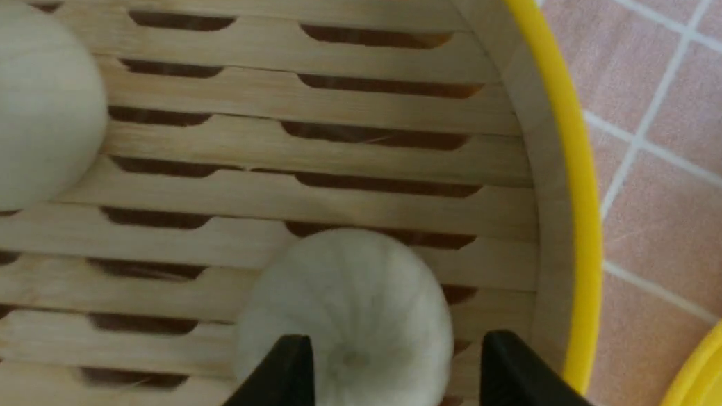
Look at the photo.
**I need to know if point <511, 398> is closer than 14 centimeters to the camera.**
yes

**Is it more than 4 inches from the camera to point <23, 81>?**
yes

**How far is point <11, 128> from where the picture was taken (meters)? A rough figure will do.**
0.14 meters

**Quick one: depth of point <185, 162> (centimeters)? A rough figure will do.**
17 centimeters

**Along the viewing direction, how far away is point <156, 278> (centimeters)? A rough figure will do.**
17 centimeters

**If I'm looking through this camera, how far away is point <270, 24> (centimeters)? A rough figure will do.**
17 centimeters

